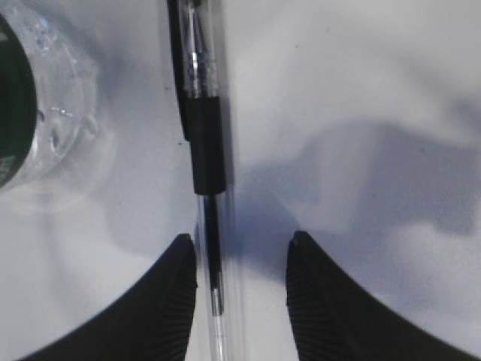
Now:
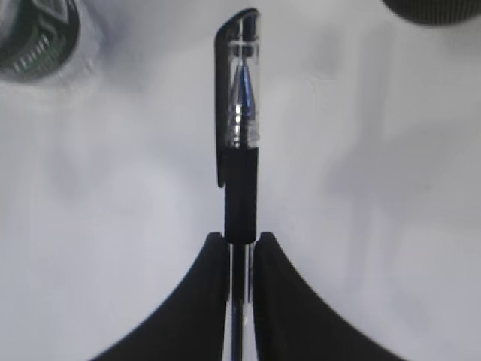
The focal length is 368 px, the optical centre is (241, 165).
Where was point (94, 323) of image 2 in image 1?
out of view
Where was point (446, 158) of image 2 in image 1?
out of view
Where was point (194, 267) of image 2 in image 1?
on the gripper
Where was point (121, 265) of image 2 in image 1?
out of view
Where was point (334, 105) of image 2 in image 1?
out of view
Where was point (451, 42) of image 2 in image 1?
out of view
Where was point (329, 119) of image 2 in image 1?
out of view
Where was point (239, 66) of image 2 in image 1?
moved
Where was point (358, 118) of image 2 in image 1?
out of view
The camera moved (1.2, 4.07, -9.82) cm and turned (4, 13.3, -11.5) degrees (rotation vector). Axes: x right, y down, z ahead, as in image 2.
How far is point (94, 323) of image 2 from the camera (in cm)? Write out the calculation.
In image 1: out of view, so can't triangulate
Depth by eye ≈ 23.2 cm
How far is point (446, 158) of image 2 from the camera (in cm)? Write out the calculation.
In image 1: out of view, so can't triangulate
Depth by eye ≈ 22.1 cm
